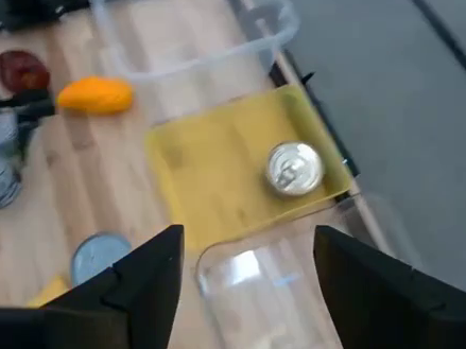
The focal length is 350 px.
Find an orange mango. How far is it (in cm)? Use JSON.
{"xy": [93, 93], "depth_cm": 54.6}
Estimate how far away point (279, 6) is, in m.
0.490
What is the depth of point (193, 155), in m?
0.559
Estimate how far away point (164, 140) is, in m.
0.542
